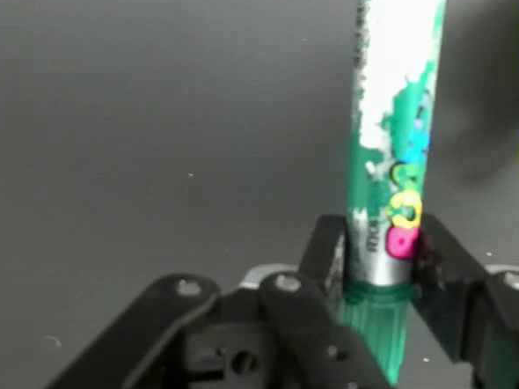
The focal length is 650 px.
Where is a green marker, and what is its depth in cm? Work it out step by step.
Location: (402, 55)
Edges: (351, 138), (428, 143)
Apparent size = sqrt((428 - 351)**2 + (143 - 138)**2) = 77 px
Physical size ~ 1.7 cm
Distance from the camera = focal length * physical size / apparent size = 650 * 1.7 / 77 = 14.4 cm
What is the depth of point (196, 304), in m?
0.116
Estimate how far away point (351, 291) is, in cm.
12.5
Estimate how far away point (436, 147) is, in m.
0.320
